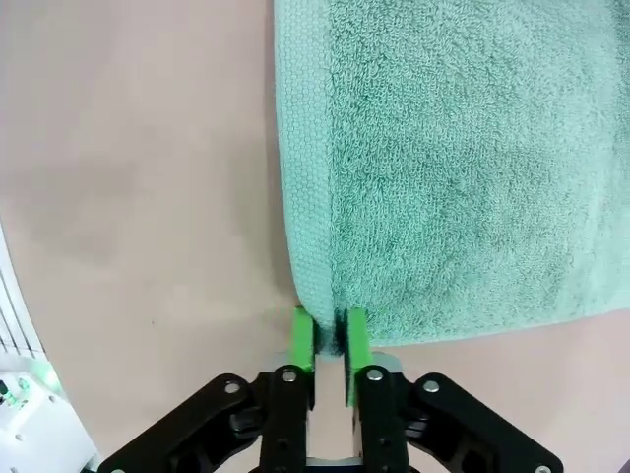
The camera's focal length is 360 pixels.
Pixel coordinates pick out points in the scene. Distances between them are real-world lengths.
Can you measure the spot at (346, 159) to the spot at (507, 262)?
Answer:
8.9 cm.
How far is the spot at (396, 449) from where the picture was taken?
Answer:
7.7 cm.
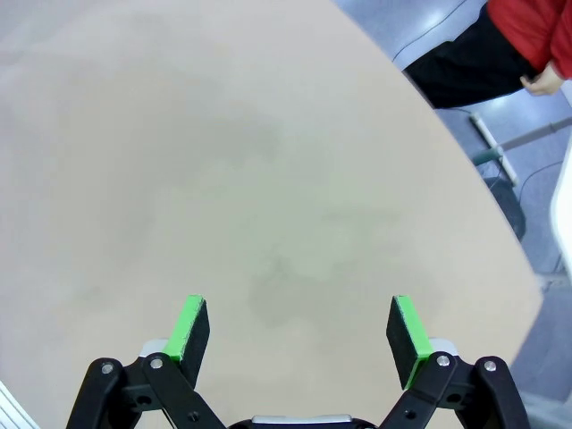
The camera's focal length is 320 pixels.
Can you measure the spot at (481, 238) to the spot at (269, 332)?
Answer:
29.7 cm.
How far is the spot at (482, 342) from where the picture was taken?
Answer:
36.0 cm.
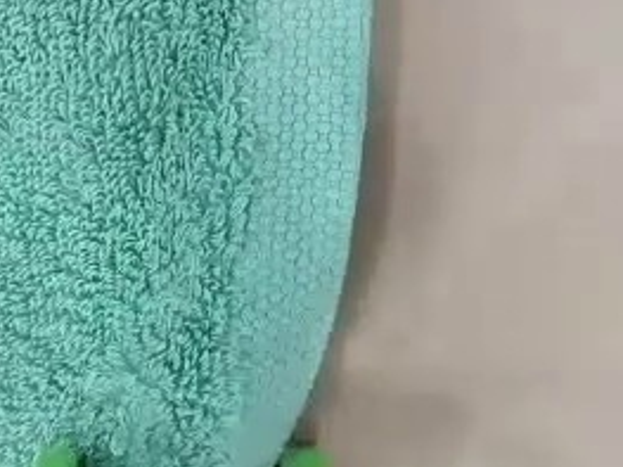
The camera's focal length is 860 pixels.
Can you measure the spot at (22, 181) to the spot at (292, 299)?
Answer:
4.8 cm.
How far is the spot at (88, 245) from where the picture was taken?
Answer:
13.8 cm.
